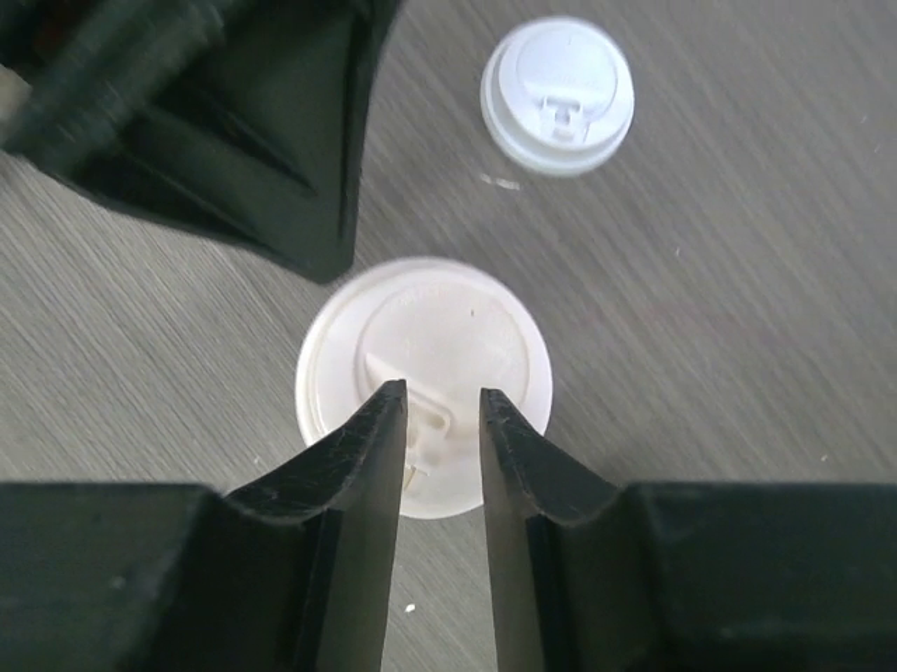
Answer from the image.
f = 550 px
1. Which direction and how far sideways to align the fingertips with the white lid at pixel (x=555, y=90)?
Right by 2.4 inches
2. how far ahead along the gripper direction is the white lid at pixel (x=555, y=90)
Around 8.6 inches
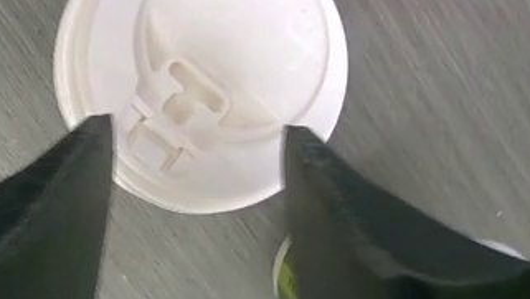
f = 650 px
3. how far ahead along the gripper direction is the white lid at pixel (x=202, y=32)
Around 1.7 inches
